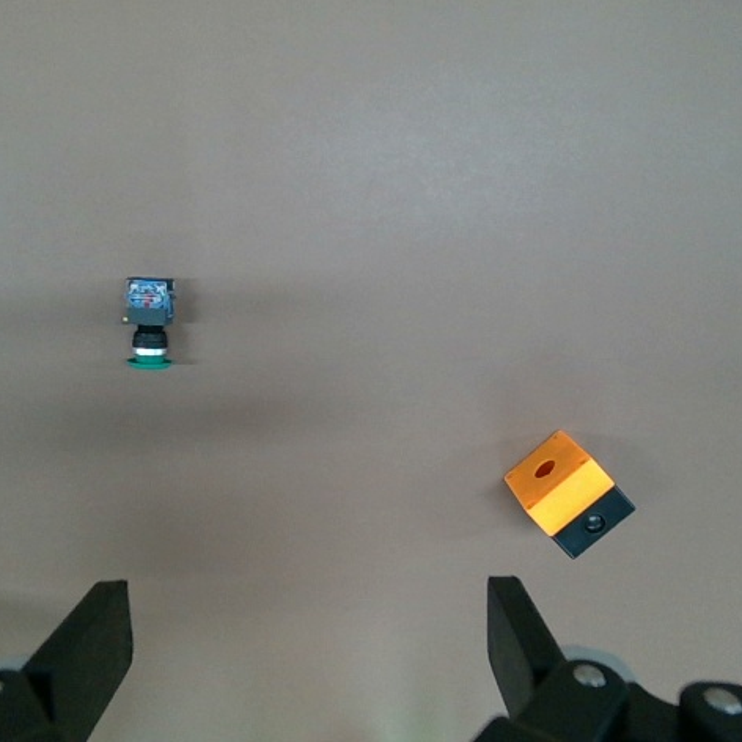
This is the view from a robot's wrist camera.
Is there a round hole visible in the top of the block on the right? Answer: Yes, there is.
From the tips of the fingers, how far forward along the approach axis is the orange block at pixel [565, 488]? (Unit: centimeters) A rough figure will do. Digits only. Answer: 34
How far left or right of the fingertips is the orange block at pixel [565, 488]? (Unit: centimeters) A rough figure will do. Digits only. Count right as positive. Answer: +20
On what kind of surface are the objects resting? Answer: A plain greyish surface
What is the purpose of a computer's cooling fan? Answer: A cooling fan moves air through the computer to carry heat away from its components.
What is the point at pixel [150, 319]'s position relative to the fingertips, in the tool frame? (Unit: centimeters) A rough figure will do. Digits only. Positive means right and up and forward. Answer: [-15, +6, +36]
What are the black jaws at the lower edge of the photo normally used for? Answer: Gripping and holding objects
